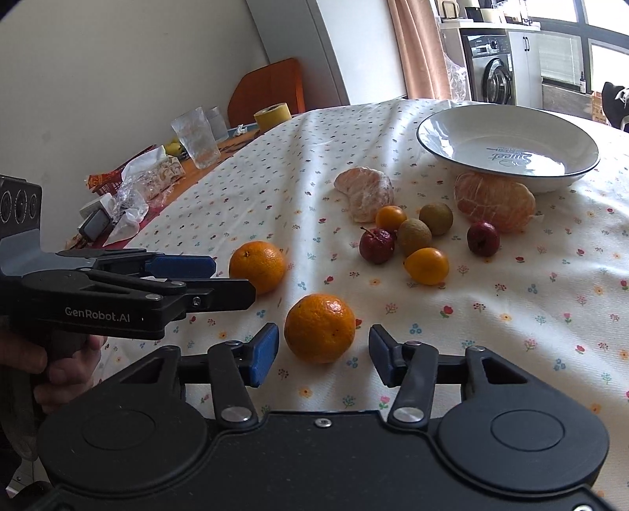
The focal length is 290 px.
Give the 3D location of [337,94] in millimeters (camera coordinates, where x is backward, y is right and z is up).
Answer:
(-1022, 59, 648)

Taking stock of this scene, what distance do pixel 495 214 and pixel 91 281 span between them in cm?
25.9

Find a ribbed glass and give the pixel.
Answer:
[195, 138]

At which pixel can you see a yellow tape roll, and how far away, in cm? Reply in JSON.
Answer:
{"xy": [272, 115], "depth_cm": 59.5}

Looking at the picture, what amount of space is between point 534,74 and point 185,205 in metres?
2.695

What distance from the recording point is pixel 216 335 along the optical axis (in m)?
0.207

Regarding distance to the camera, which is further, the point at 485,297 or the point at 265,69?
the point at 265,69

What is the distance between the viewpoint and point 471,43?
1.149 m

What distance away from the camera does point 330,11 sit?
790 mm

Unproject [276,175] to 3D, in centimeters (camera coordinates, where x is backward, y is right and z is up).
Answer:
(-39.1, -6.3, 11.6)

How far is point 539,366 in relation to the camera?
11.7 cm

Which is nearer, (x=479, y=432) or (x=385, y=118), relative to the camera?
(x=479, y=432)

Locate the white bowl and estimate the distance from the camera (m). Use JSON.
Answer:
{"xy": [440, 138], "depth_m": 0.302}

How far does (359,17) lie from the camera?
852 millimetres

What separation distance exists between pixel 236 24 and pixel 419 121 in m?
1.290

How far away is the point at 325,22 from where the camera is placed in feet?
2.649

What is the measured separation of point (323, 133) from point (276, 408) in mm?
450

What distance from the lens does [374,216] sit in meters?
0.247

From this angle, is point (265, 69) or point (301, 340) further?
point (265, 69)

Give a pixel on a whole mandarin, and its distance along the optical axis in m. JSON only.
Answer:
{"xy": [319, 327], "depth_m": 0.151}

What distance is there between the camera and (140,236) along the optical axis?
1.309ft

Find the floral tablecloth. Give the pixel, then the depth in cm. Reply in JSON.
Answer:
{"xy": [491, 326], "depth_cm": 14.6}
